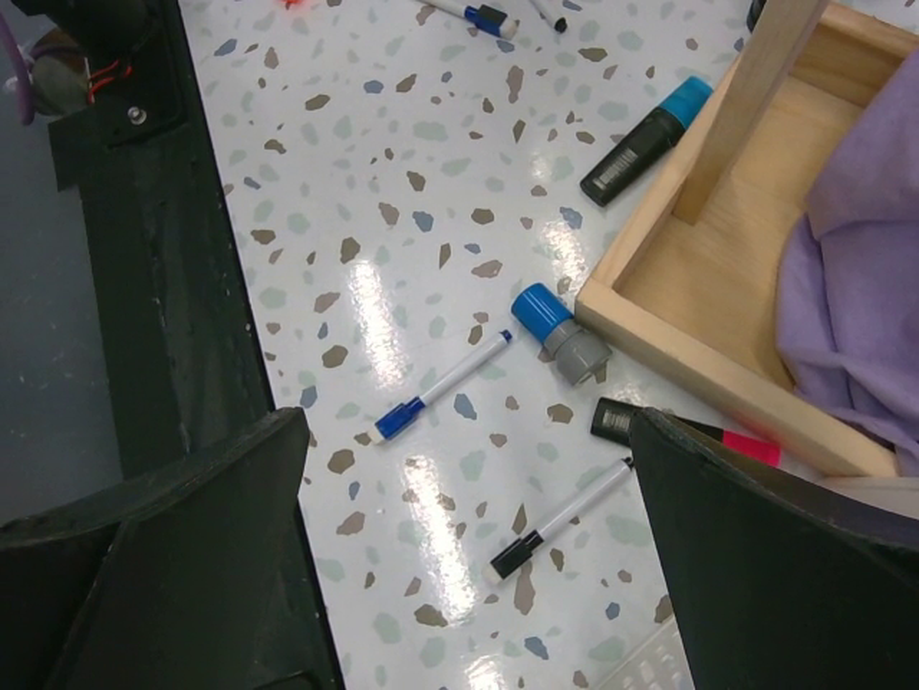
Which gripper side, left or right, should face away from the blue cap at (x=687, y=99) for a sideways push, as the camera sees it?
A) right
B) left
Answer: B
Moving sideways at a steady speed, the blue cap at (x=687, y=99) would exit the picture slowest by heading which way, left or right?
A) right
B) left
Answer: B
